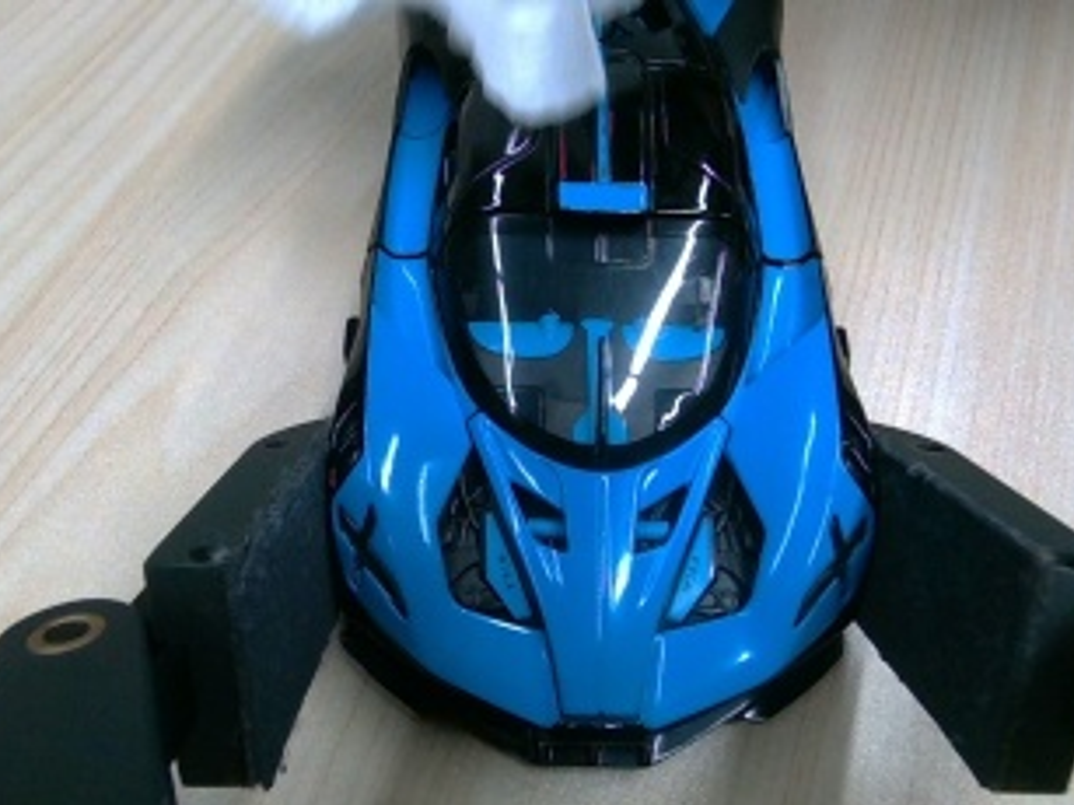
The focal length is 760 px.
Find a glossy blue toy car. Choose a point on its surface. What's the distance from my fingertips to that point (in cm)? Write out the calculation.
Where the fingertips would meet: pixel (589, 470), depth ≈ 11.4 cm
Glossy blue toy car: pixel (599, 435), depth ≈ 8.3 cm
Forward = object depth - fingertip depth = 8.3 - 11.4 = -3.1 cm
Right of the fingertips ≈ -0.1 cm
Down from the fingertips ≈ -0.6 cm
Total distance = √(forward² + right² + down²) = √((-3.1)² + (-0.1)² + (-0.6)²) = 3.2 cm
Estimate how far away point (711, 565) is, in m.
0.082
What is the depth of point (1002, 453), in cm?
11.9
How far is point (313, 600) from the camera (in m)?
0.080
